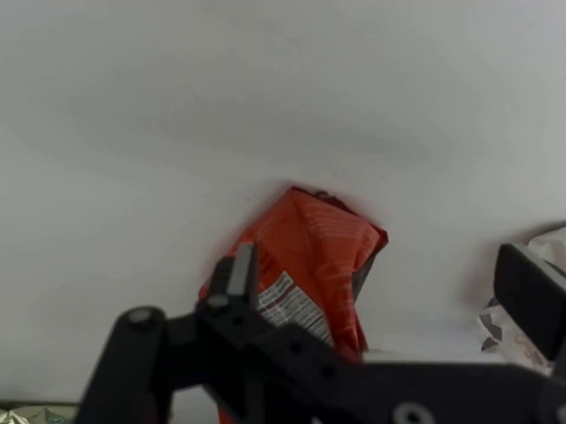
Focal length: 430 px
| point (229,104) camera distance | 19.9 centimetres |
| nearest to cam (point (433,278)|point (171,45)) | Point (171,45) |
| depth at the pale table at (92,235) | 25.8 centimetres |
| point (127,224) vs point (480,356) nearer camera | Point (127,224) |
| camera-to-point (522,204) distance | 24.8 centimetres |
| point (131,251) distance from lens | 26.8 centimetres |
